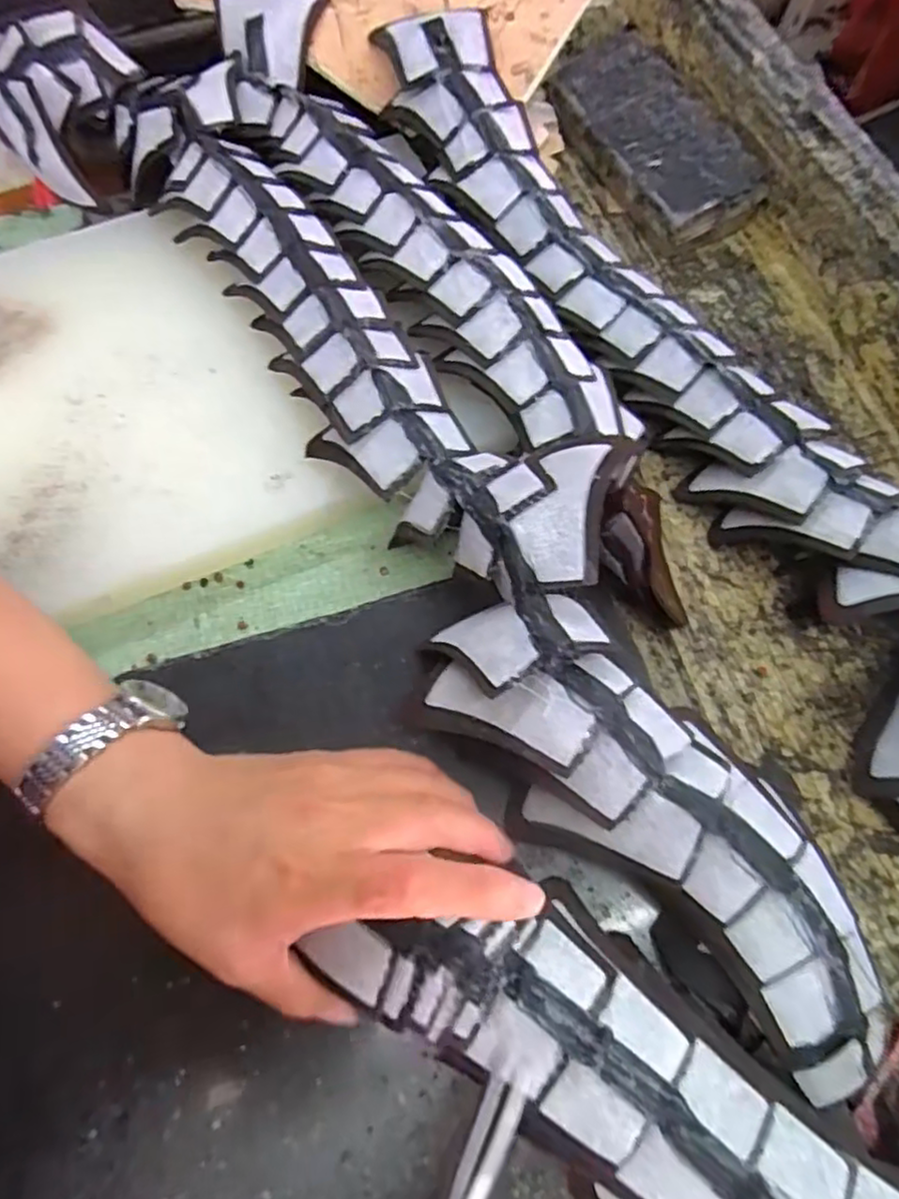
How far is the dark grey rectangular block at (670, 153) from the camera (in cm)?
46.3
